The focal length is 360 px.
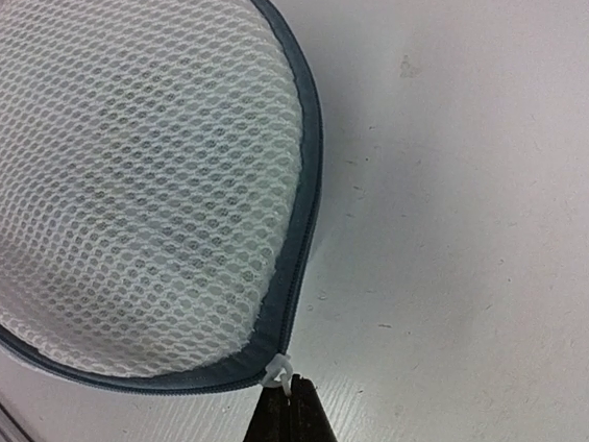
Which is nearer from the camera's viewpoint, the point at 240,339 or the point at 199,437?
the point at 240,339

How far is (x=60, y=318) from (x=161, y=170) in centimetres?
5.4

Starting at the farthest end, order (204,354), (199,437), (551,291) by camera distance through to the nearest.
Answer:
(199,437)
(551,291)
(204,354)

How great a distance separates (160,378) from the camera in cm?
8.3

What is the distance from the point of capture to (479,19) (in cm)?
23.4

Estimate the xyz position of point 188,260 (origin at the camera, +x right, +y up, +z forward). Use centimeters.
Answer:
(-2.9, -1.1, 9.6)

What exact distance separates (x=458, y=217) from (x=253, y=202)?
0.161 m

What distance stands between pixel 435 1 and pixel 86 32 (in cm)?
26.7

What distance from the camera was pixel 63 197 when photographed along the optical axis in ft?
0.325

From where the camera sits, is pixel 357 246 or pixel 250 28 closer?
pixel 250 28

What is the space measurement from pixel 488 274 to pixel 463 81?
0.448ft

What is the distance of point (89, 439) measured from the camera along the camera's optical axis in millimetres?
224

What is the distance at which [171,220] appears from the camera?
0.322ft

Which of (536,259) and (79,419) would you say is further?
(79,419)

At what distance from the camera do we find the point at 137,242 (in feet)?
0.319

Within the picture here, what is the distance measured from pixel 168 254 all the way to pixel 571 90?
29.8 cm

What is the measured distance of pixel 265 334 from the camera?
91 millimetres

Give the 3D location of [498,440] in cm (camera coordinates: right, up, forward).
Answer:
(13.2, -14.2, 17.5)

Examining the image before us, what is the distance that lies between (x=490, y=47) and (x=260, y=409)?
0.932 ft

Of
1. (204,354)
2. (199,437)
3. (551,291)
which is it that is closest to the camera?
(204,354)

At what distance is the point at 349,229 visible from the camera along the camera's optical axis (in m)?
0.221

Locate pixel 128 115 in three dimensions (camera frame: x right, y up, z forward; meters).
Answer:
(-0.052, 0.033, 0.102)

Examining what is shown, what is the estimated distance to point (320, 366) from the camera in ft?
0.681
